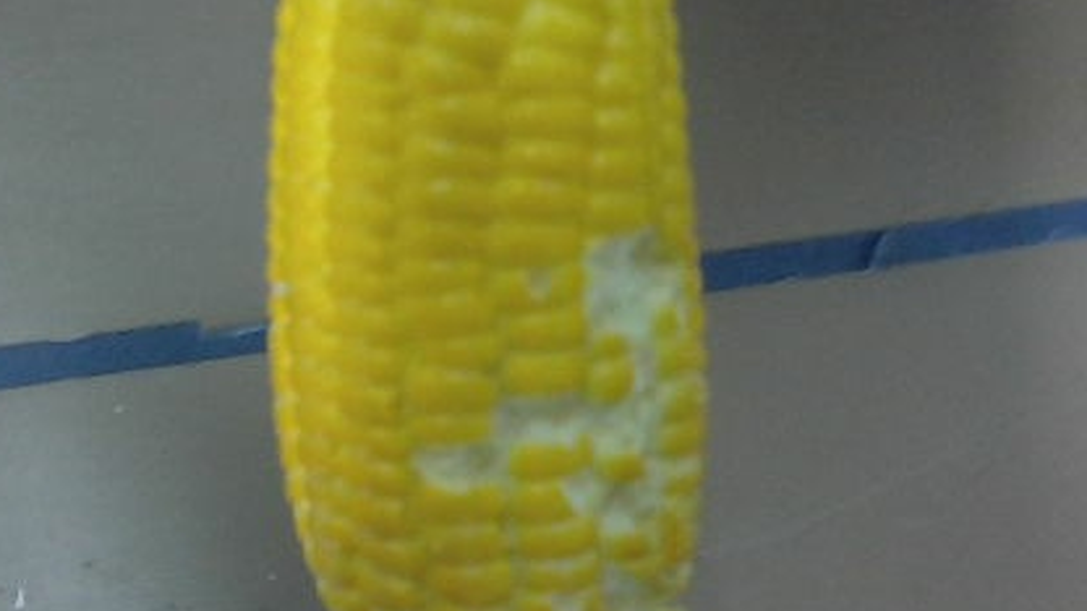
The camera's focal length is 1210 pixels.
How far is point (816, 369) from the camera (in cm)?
30.2
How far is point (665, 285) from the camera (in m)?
0.12
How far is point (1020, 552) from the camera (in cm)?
31.6
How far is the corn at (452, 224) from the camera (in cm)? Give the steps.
True size ≈ 4.4 cm
Edge pixels: (270, 224), (691, 224)
Size in pixels = 691 - 270 = 421 px
Distance from the camera = focal length * true size / size in pixels = 1210 * 4.4 / 421 = 12.6 cm
